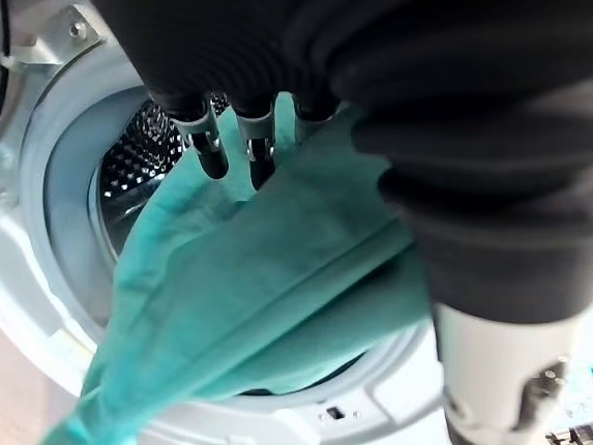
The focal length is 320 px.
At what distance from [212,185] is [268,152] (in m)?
0.04

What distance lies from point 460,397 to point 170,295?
10.5 centimetres

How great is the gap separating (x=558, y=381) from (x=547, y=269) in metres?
0.03

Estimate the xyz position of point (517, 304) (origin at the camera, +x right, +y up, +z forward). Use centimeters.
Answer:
(4.3, -1.6, 6.4)

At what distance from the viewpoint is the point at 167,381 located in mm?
119

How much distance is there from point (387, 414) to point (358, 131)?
0.28 metres

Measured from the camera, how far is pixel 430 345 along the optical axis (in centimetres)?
24.5

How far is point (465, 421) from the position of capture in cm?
8.1

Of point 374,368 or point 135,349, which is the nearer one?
point 135,349

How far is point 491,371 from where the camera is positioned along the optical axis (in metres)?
0.07

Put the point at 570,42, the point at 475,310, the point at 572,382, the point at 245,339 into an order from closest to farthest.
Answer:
the point at 570,42
the point at 475,310
the point at 245,339
the point at 572,382

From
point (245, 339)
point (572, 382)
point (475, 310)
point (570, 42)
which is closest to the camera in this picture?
point (570, 42)

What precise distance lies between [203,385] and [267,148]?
0.10 m

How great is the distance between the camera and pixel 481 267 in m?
0.06

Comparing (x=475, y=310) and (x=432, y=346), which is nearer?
(x=475, y=310)

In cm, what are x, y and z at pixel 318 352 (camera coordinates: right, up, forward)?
(0.8, -5.1, 12.5)

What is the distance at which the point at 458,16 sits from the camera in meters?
0.05

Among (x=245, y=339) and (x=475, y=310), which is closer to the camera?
(x=475, y=310)

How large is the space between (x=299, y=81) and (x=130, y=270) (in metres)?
0.13

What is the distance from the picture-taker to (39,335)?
0.30 metres

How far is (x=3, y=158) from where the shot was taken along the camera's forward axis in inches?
10.23

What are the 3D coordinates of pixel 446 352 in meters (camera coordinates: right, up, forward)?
(0.037, -0.032, 0.079)

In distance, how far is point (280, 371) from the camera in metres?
0.12
